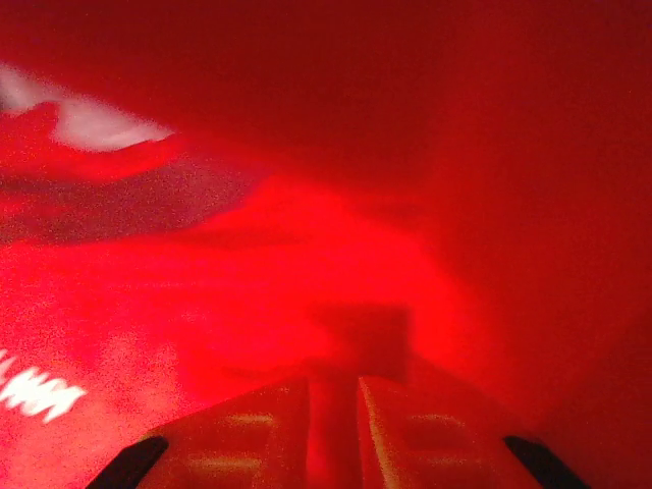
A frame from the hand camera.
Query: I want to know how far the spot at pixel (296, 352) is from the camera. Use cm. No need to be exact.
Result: 14
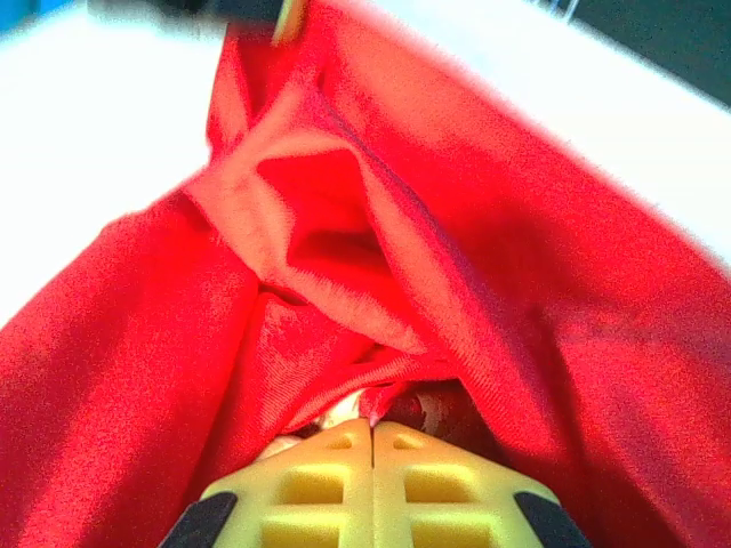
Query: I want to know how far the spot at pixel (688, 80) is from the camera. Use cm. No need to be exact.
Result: 39
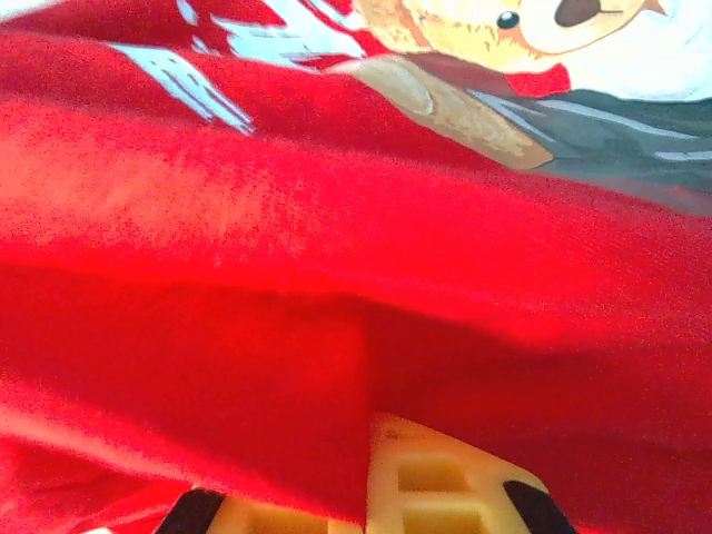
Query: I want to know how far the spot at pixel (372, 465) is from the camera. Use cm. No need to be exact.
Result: 7
